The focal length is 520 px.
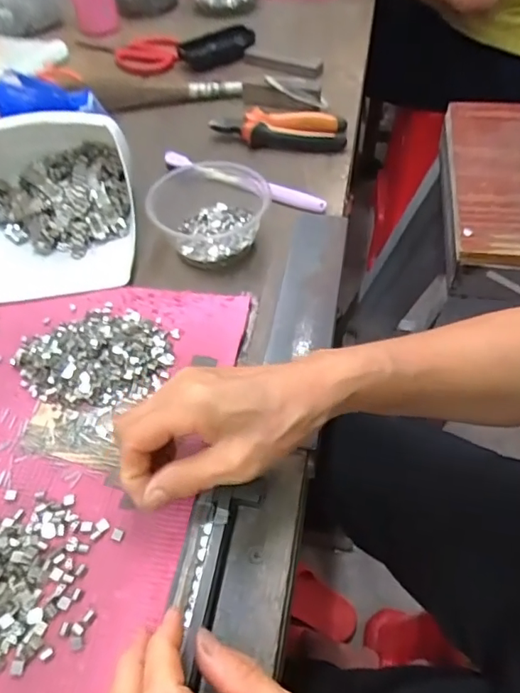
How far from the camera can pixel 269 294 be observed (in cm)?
45.2

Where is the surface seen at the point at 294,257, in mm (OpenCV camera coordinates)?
(31, -80, 473)

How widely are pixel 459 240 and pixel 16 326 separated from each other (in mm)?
429

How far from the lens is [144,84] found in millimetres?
710

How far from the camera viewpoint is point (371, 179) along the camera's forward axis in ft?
5.378

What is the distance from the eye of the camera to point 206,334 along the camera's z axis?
1.371 ft

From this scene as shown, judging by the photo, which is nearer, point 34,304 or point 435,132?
point 34,304

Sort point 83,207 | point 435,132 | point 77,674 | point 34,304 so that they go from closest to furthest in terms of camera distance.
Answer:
1. point 77,674
2. point 34,304
3. point 83,207
4. point 435,132

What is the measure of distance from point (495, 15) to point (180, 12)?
1.802ft

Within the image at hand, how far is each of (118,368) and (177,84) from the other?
0.466m

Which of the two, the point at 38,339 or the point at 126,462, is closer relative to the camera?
the point at 126,462

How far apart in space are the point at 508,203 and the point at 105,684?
562 mm

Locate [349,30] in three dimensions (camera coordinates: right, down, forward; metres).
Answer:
(0.154, -0.542, 0.897)

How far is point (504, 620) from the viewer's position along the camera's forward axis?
40.2 centimetres

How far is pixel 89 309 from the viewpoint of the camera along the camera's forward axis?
44.0 centimetres

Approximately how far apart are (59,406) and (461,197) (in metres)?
0.468

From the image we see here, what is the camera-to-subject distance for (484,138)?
650mm

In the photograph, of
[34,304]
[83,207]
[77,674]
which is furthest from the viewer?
[83,207]

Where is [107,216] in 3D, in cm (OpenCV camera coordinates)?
(-14.4, -12.2, 49.4)

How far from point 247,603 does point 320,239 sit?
309 millimetres

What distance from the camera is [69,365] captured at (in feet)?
1.269

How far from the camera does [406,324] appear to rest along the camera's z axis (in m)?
1.108

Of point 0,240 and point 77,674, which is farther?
point 0,240
